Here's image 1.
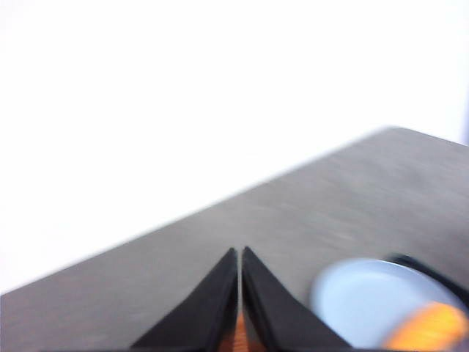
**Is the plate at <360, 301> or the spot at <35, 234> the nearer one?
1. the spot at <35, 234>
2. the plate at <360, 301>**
2.

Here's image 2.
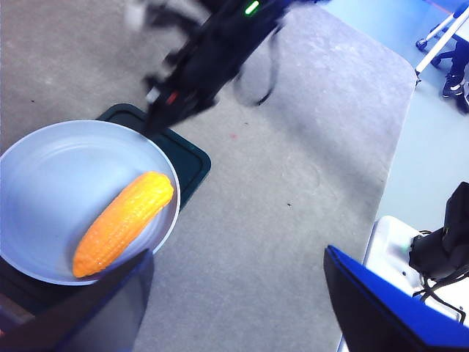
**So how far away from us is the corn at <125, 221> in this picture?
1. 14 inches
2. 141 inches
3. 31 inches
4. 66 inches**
1.

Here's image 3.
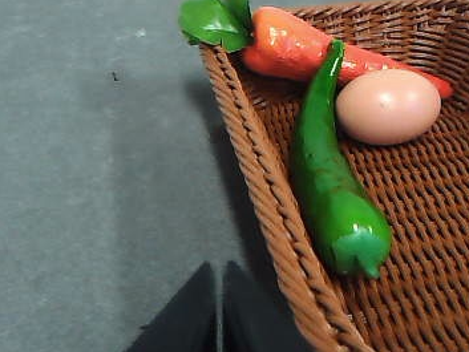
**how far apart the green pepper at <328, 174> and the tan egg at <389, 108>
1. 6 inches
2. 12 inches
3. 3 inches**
3.

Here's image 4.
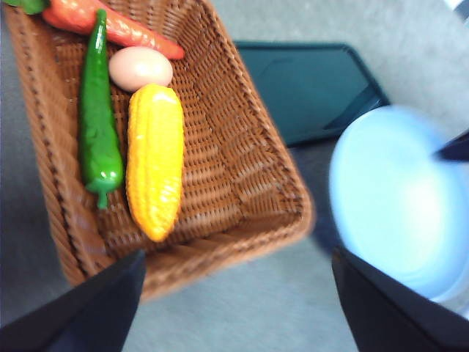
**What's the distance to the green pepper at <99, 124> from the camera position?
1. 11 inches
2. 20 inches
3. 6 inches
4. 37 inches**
1.

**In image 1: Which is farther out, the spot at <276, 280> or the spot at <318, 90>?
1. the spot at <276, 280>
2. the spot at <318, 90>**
2.

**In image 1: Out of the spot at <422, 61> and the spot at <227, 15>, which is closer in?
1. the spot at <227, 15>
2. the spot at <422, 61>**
1.

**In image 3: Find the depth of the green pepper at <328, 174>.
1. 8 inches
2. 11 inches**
2.

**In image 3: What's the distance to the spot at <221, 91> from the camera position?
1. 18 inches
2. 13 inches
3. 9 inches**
2.

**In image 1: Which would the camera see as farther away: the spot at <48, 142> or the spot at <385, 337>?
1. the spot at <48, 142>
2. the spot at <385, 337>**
1.

